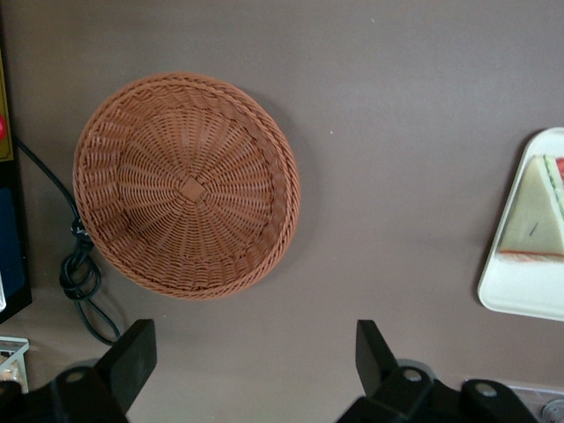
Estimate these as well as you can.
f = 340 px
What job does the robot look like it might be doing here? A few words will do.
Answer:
Possibly moving food between containers
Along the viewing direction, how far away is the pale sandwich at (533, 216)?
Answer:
about 0.45 meters
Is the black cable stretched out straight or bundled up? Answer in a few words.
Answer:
Partly bundled in a coil
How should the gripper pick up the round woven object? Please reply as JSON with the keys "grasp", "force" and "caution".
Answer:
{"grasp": "pinch the rim with one finger inside and one outside", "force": "gentle", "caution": "avoid crushing the weave and keep it level while lifting"}
